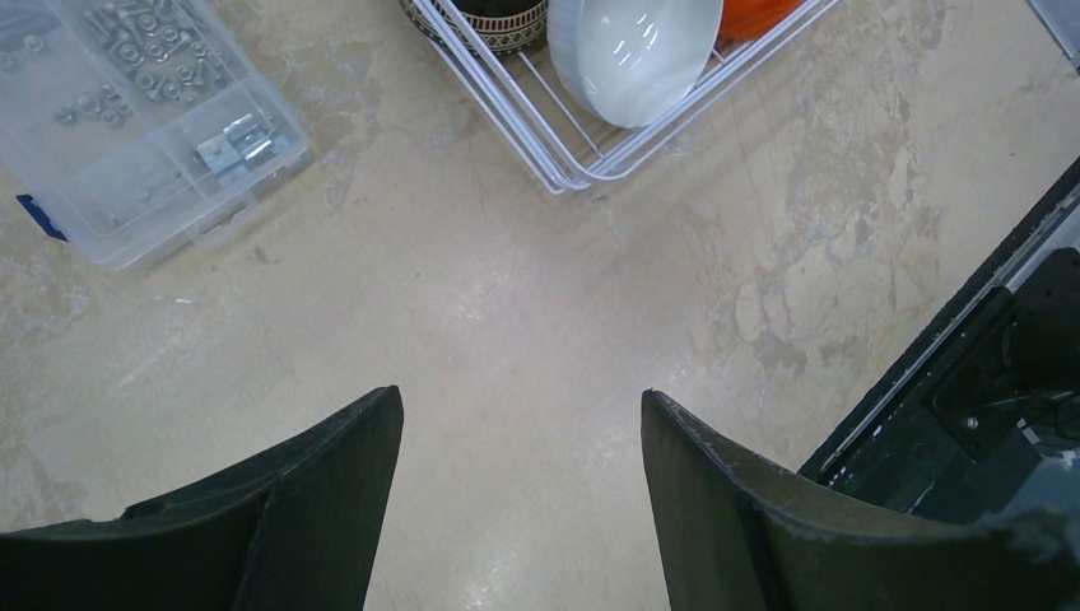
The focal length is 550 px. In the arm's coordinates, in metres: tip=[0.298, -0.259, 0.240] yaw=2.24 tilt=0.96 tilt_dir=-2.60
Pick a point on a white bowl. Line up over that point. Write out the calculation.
White bowl: at (632, 45)
Going straight down, the gripper lands at: (472, 378)
Gap right in the picture: about 0.091 m
Gap up in the picture: about 0.211 m
Picture right, in the arm's axes = (cos(yaw), sin(yaw)) = (cos(2.24), sin(2.24)) = (-0.620, 0.784)
Picture up, in the arm's axes = (-sin(yaw), cos(yaw)) = (-0.784, -0.620)
Move = gap right * picture right + gap up * picture up = 0.091 * (-0.620, 0.784) + 0.211 * (-0.784, -0.620) = (-0.222, -0.059) m
New position = tip + move = (0.298, -0.259) + (-0.222, -0.059) = (0.076, -0.318) m
Distance to move = sqrt((-0.222)^2 + (-0.059)^2) = 0.230 m
Lined up before moving (within 0.02 m)? 0.230 >= 0.02, so no
